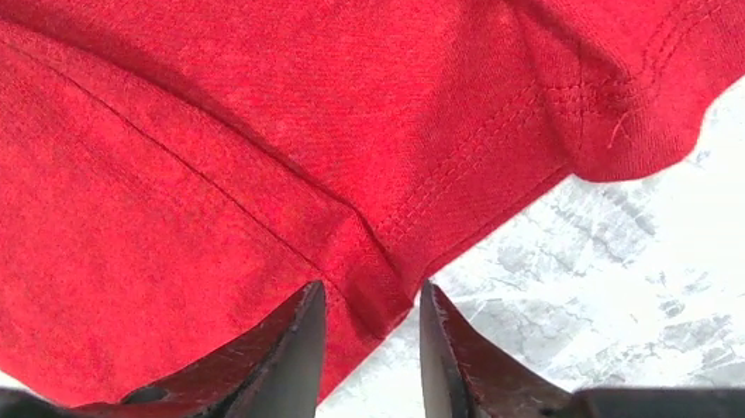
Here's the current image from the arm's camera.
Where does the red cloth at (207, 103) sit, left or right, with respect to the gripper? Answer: Left
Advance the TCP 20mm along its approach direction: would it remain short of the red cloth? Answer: Yep
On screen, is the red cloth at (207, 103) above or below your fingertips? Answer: Above
